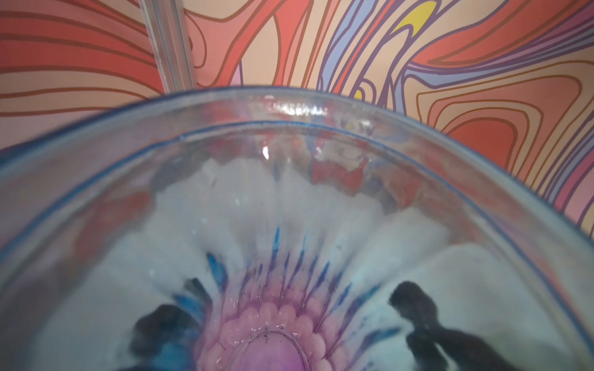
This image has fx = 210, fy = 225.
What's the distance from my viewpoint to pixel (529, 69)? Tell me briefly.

About 233 mm.

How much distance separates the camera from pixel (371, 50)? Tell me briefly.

I'd estimate 259 mm.

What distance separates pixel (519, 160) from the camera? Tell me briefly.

It's about 291 mm away.

